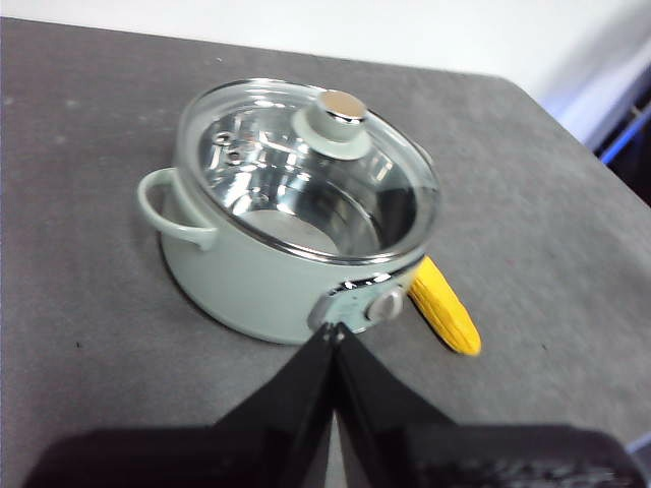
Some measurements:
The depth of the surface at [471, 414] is 0.447m.
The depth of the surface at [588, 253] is 0.711m.
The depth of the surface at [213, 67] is 0.715m.
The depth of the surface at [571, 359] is 0.543m.
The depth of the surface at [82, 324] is 0.380m.
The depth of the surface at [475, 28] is 0.978m.
